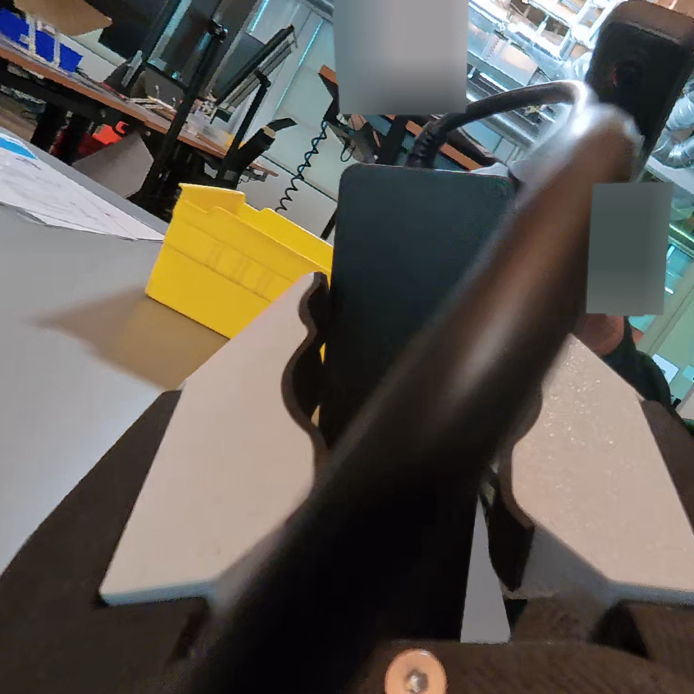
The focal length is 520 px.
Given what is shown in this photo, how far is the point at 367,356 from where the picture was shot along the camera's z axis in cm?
13.5

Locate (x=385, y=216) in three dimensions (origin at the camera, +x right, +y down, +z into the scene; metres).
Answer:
(0.012, -0.033, 0.131)

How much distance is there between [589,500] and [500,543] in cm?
2.4

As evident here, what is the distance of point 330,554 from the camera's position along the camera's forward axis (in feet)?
0.23

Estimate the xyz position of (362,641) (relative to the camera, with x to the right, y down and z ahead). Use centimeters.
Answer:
(0.3, 3.8, 6.7)

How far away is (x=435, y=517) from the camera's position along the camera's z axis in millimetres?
77

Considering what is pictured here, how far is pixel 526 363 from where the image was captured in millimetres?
82

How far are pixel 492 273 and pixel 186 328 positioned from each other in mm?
406

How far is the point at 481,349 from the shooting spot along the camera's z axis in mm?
80

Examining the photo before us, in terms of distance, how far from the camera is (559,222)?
9.5cm

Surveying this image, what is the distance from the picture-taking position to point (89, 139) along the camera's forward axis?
3921 millimetres

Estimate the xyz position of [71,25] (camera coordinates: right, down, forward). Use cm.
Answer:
(-118.5, -144.0, 249.7)

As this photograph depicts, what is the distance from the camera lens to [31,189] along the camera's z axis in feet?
1.95

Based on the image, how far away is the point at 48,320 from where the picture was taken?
36.0cm
